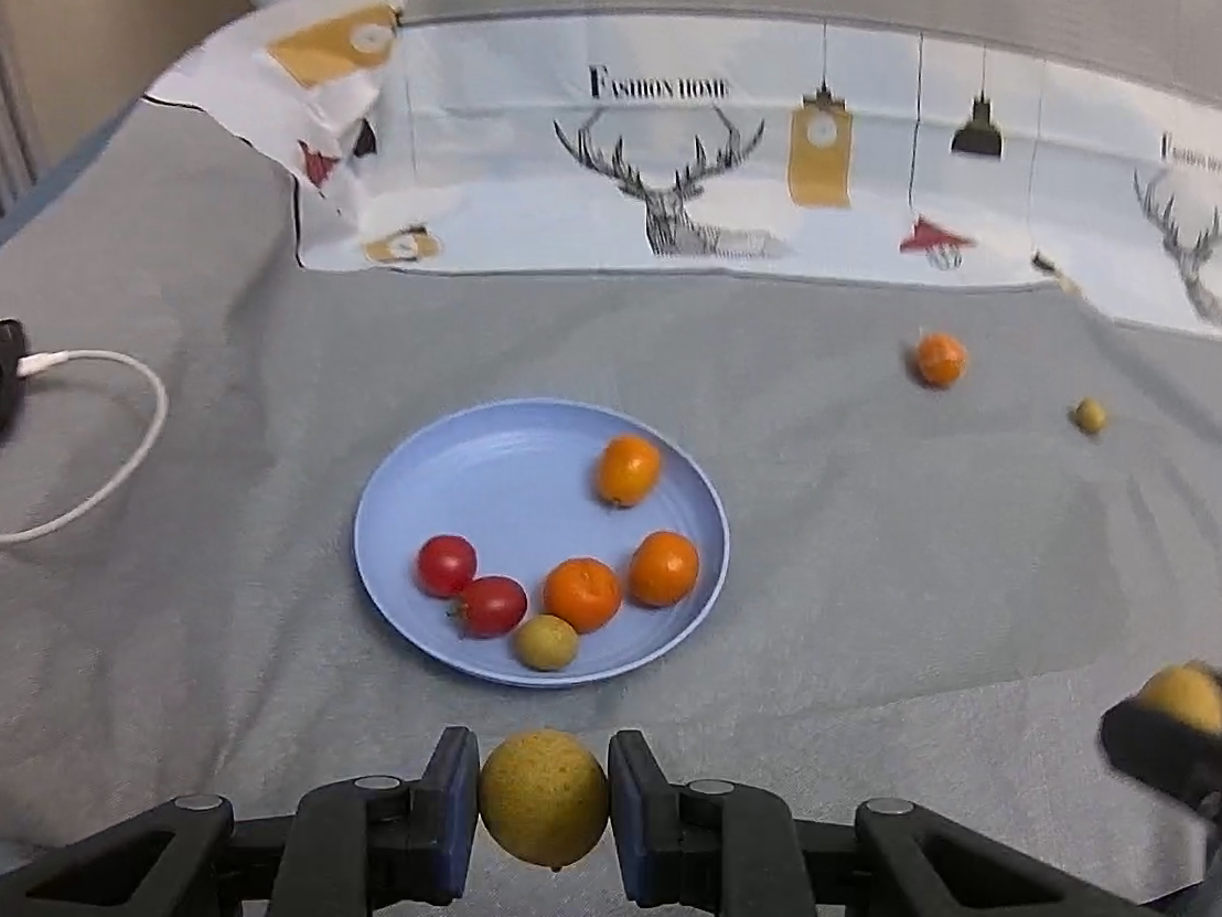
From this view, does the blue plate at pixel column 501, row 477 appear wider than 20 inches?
No
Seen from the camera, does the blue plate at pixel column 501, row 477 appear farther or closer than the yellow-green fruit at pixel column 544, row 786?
Farther
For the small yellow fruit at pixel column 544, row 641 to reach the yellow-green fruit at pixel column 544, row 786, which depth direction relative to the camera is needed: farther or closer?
Closer
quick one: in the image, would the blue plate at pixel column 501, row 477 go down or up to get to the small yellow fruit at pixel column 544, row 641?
Down
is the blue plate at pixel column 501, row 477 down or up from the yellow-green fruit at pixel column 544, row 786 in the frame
Up
